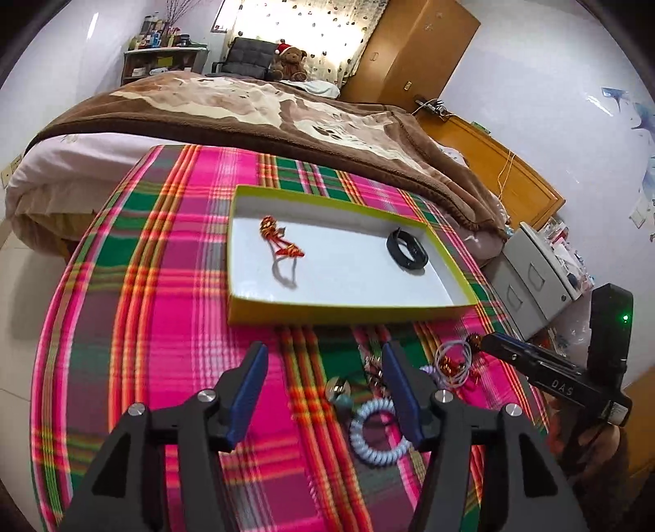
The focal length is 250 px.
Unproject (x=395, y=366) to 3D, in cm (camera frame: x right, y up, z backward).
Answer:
(3.0, -3.6, -9.9)

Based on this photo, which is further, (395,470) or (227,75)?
(227,75)

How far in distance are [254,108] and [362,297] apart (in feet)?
2.860

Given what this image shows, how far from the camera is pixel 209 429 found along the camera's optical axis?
0.063 m

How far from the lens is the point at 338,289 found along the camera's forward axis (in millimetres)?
240

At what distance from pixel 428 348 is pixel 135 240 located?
1.006ft

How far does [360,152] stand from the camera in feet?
2.463

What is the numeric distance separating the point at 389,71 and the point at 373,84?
0.727 feet

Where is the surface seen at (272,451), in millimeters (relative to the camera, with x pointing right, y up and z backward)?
(-32, -107, -130)

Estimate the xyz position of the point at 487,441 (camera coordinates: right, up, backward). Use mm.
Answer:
(57, -56, -61)

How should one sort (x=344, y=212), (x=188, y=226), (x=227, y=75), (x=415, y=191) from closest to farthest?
(x=188, y=226)
(x=344, y=212)
(x=415, y=191)
(x=227, y=75)

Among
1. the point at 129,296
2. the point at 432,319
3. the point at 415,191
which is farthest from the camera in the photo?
the point at 415,191

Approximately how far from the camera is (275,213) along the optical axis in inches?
10.83

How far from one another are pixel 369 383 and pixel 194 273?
0.557ft

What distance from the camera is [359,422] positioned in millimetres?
158

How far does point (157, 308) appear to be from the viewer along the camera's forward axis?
158 mm

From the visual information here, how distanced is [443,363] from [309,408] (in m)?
0.142

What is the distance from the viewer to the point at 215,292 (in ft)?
0.620

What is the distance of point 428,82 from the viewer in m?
1.495

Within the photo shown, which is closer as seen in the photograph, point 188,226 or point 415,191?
point 188,226

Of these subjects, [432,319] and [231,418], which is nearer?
[231,418]

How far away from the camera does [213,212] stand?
24.8cm

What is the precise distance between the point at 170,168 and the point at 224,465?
341 millimetres
